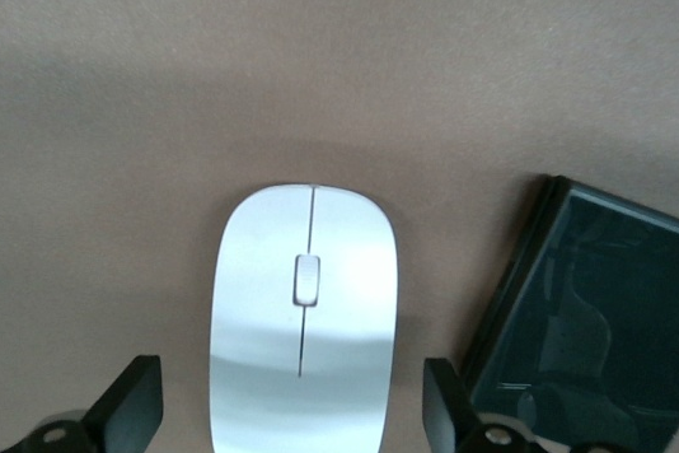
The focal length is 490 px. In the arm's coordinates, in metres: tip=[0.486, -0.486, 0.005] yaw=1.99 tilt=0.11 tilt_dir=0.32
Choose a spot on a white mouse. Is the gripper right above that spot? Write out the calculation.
White mouse: at (303, 330)
Spot straight below the gripper: (292, 392)
Gap right in the image ≈ 0.006 m
Gap up in the image ≈ 0.028 m
Image right, in the arm's axes = (cos(yaw), sin(yaw)) = (cos(1.99), sin(1.99)) = (-0.407, 0.913)
Image up, in the arm's axes = (-sin(yaw), cos(yaw)) = (-0.913, -0.407)
Move = gap right · image right + gap up · image up = 0.006 · (-0.407, 0.913) + 0.028 · (-0.913, -0.407) = (-0.028, -0.006) m
New position = tip + move = (0.486, -0.486) + (-0.028, -0.006) = (0.458, -0.492) m
Distance to move = √((-0.028)² + (-0.006)²) = 0.029 m
Lined up (within 0.02 m)? 0.029 ≥ 0.02, so no
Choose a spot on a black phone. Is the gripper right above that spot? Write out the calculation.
Black phone: at (605, 330)
Spot straight below the gripper: (292, 392)
Gap right in the image ≈ 0.101 m
Gap up in the image ≈ 0.023 m
Image right, in the arm's axes = (cos(yaw), sin(yaw)) = (cos(1.99), sin(1.99)) = (-0.407, 0.913)
Image up, in the arm's axes = (-sin(yaw), cos(yaw)) = (-0.913, -0.407)
Move = gap right · image right + gap up · image up = 0.101 · (-0.407, 0.913) + 0.023 · (-0.913, -0.407) = (-0.062, 0.083) m
New position = tip + move = (0.486, -0.486) + (-0.062, 0.083) = (0.424, -0.403) m
Distance to move = √((-0.062)² + 0.083²) = 0.104 m
Lined up (within 0.02 m)? 0.104 ≥ 0.02, so no
